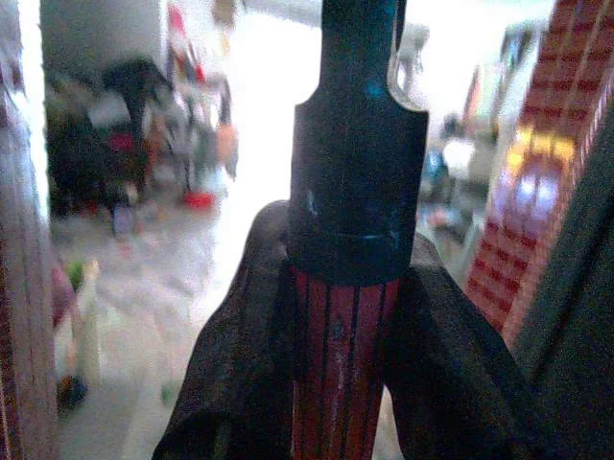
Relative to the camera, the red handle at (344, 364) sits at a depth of 7.5 centimetres.
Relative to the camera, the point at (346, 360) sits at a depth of 7.4 centimetres.
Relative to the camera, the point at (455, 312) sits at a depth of 6.6 centimetres.
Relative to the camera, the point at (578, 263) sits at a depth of 72.0 centimetres.
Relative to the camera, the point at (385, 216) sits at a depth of 6.4 centimetres.
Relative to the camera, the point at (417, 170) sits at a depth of 6.6 centimetres.
